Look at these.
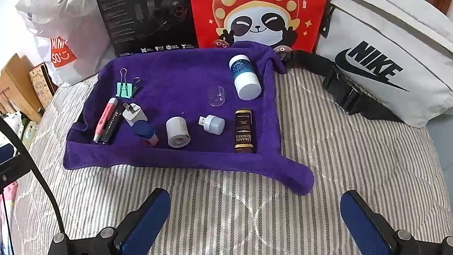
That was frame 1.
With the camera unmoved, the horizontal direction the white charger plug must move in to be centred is right.
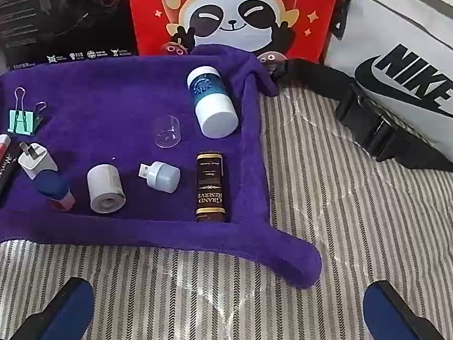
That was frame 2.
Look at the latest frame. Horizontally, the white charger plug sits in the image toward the left.
